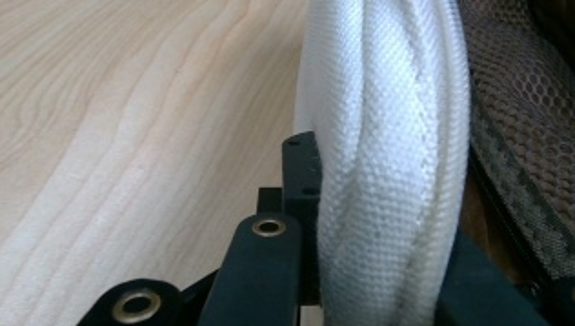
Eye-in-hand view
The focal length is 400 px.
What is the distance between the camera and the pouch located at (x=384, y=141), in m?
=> Somewhere near 0.070 metres.
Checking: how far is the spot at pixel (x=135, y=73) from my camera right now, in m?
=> Close to 0.208 metres.
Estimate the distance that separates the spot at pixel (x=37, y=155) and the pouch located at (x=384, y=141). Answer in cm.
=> About 15.8 centimetres apart.
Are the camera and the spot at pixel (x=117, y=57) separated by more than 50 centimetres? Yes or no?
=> No
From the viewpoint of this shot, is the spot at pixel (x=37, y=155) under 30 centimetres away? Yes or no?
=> Yes
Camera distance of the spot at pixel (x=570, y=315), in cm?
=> 5.6 centimetres, roughly.
